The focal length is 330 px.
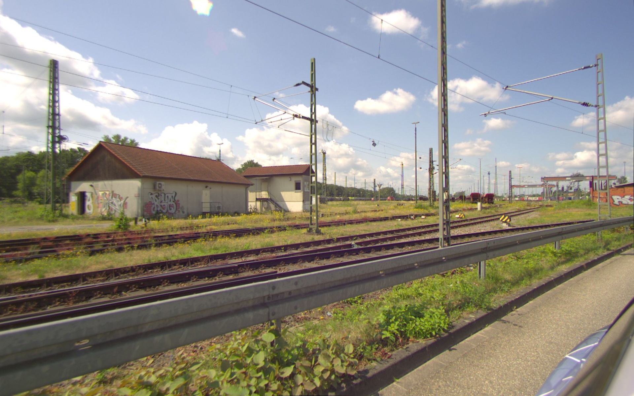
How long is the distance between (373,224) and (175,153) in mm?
24285

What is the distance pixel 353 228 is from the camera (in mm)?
19281

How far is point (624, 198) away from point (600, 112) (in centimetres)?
5626

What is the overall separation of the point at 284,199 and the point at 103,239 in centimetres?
2936

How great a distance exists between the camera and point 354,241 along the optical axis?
13.4 metres

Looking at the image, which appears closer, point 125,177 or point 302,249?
point 302,249

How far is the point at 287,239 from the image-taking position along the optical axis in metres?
14.1

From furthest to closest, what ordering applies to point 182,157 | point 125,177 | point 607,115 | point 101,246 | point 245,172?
point 245,172
point 182,157
point 125,177
point 607,115
point 101,246

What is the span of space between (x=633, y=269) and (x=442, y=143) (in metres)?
4.61

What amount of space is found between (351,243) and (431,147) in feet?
135

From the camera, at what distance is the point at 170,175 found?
2913 cm

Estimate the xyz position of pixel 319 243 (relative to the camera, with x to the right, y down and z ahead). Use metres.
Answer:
(0.25, 1.85, 12.74)

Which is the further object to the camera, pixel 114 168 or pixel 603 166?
pixel 114 168

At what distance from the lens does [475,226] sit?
2045 cm

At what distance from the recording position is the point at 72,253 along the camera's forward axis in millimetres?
9359

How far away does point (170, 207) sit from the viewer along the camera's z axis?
29405mm

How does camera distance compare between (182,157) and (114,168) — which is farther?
(182,157)

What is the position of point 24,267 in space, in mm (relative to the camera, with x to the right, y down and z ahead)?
(-6966, 1695, 7917)

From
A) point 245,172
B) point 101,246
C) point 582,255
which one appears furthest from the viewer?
point 245,172

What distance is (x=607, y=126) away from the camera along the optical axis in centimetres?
1375

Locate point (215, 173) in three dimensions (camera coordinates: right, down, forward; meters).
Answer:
(-10.86, -2.30, 36.75)

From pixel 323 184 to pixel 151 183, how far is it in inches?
2040

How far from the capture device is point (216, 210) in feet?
115
